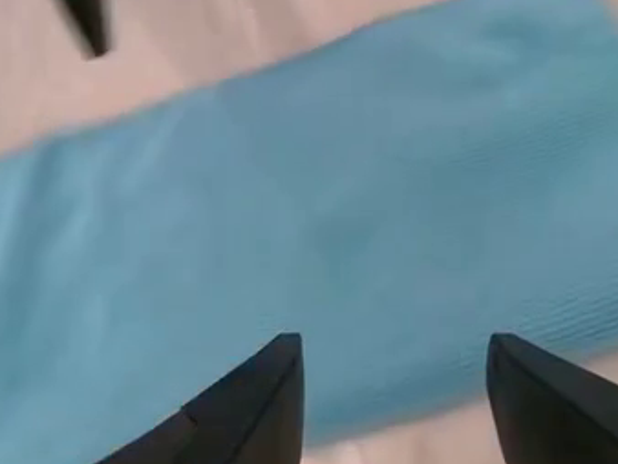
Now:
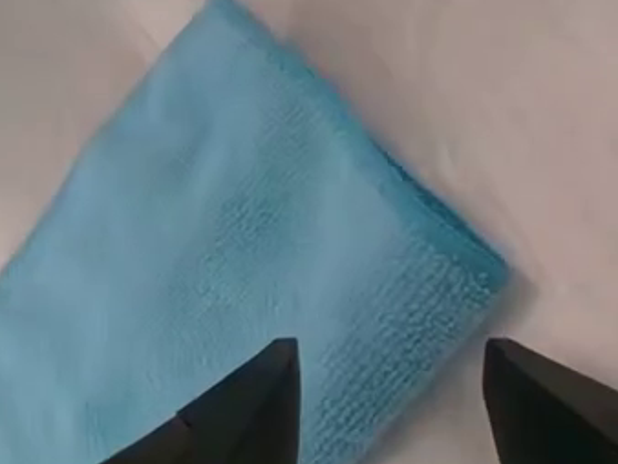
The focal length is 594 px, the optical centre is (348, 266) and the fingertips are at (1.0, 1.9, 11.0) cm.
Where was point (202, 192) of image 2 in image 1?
[495, 115]
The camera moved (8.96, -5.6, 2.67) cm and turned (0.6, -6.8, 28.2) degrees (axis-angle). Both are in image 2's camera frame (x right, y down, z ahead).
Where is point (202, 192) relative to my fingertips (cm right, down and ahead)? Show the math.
In image 1: (495, 115)
Lens distortion: small
Corrected for the turn = (495, 115) rotated by (-0.6, 6.8, -28.2) degrees = (478, 47)
Disparity in x = 478 - 202 = 276 px
Pixels from centre = 478 - 348 = 130 px
Depth = (focal length * move right - pixels from centre * move ahead) / disparity = (594 * 8.96 - 130 * 2.67) / 276 = (5322.24 - 347.1) / 276 = 4975.14 / 276 = 18.0 cm
Right of the camera = (x - centre x) * depth / focal length = (202 - 348) * 18.0 / 594 = -4.4 cm
Down from the camera = (y - centre y) * depth / focal length = (192 - 266) * 18.0 / 594 = -2.2 cm
From the fingertips = (right, down, depth) - fingertips = (-4.4, -2.2, 18.0) - (1.0, 1.9, 11.0) = (-5.4, -4.1, 7.0) cm
Would the fingertips close on that exact spot? no
